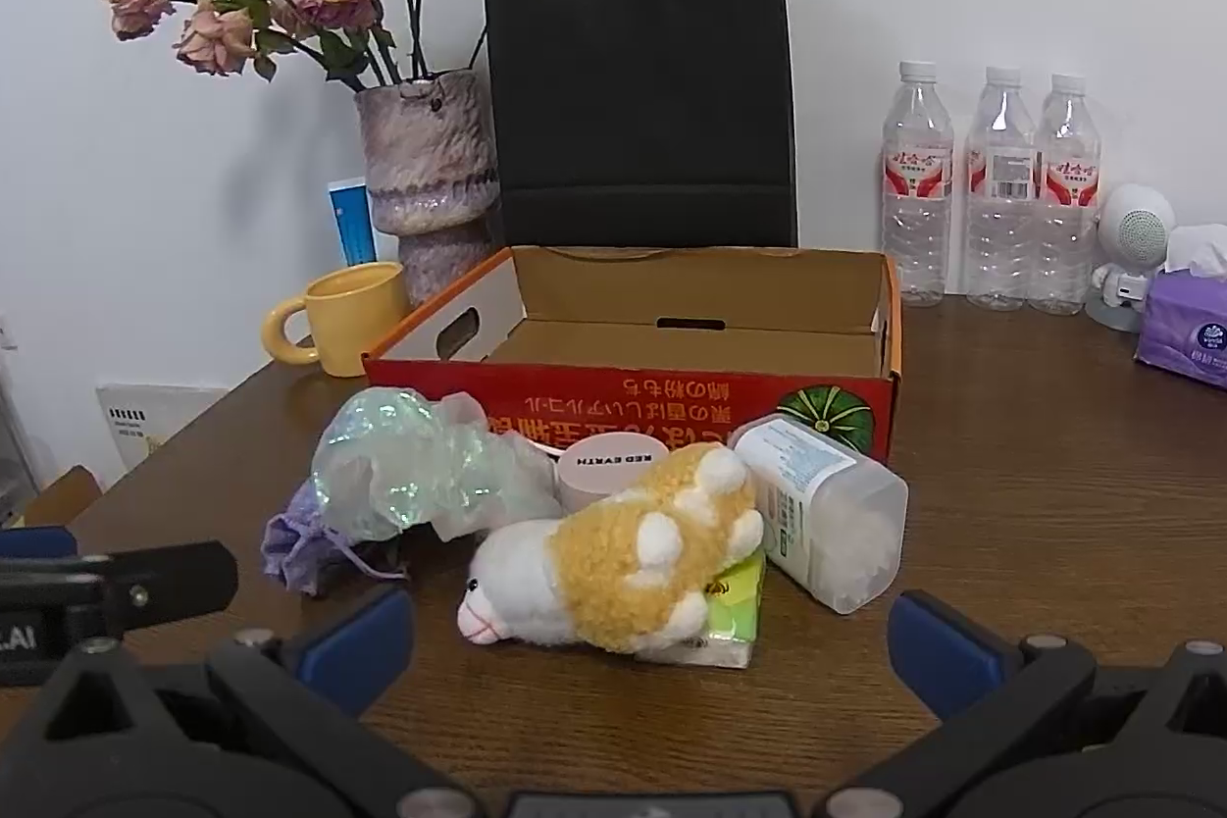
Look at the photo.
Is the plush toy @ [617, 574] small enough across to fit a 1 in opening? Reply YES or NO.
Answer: NO
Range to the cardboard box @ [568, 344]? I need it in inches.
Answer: Close to 24.3 in.
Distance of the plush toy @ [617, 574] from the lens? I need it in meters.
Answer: It's roughly 0.259 m from the lens.
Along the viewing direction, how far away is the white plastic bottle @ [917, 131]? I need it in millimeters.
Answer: 581 mm from the camera.
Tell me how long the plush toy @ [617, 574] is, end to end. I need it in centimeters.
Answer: Roughly 13.7 cm.
